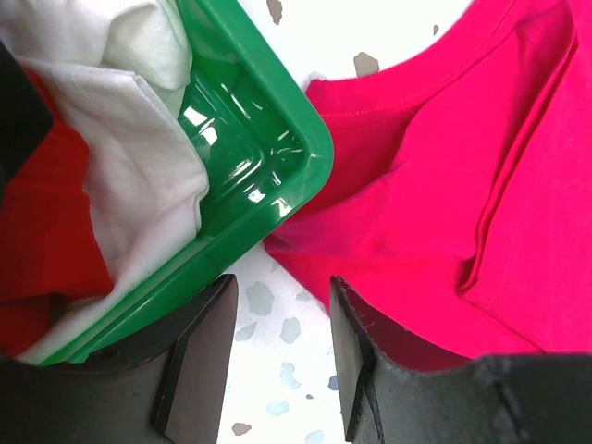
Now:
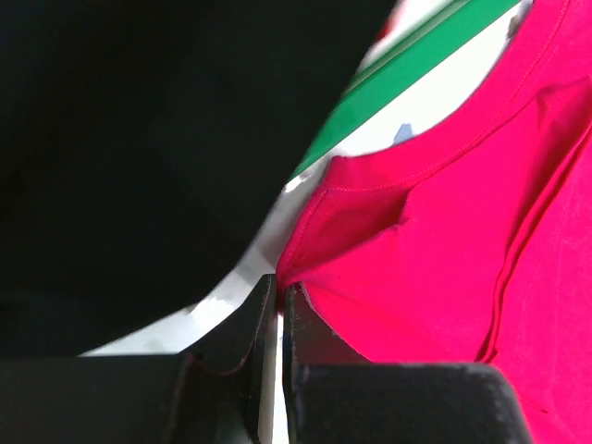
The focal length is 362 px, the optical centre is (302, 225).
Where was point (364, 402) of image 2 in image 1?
on the gripper
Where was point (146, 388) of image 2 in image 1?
on the gripper
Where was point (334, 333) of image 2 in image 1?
on the gripper
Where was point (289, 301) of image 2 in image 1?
on the gripper
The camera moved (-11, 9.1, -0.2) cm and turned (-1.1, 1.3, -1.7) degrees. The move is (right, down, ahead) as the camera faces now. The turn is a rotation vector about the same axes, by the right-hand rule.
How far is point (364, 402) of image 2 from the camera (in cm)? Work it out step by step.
Match in image 1: it moves with the camera, so can't triangulate
Depth ≈ 3.1 cm
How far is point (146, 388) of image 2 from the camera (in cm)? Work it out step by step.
Match in image 1: it moves with the camera, so can't triangulate
Depth ≈ 3.2 cm
